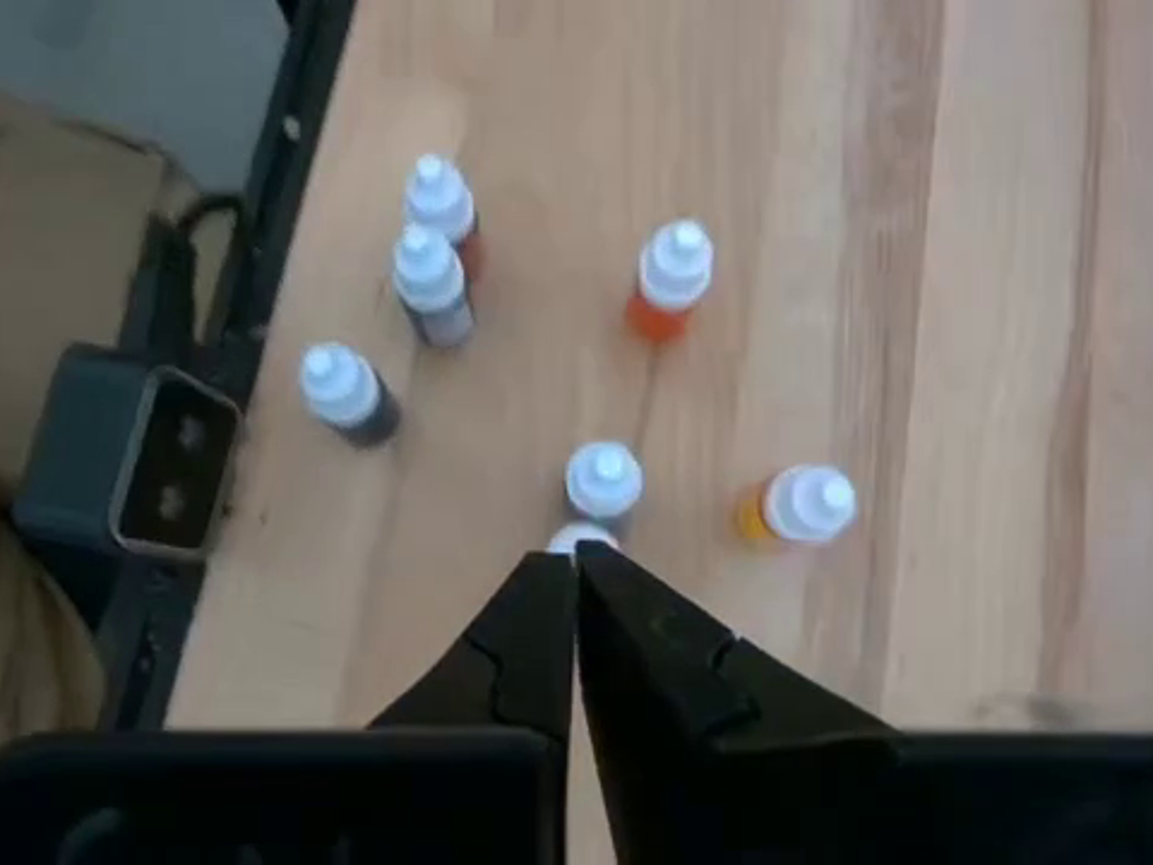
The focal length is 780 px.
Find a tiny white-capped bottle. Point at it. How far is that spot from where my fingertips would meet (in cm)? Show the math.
Where the fingertips would meet: pixel (571, 569), depth ≈ 10.9 cm
Tiny white-capped bottle: pixel (351, 400), depth ≈ 18.6 cm
Forward = object depth − fingertip depth = 18.6 − 10.9 = 7.7 cm
Right of the fingertips ≈ -4.5 cm
Down from the fingertips ≈ -2.7 cm
Total distance = √(forward² + right² + down²) = √(7.7² + (-4.5)² + (-2.7)²) = 9.3 cm
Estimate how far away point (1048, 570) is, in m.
0.202
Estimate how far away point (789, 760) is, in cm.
4.7
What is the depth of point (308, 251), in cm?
23.4
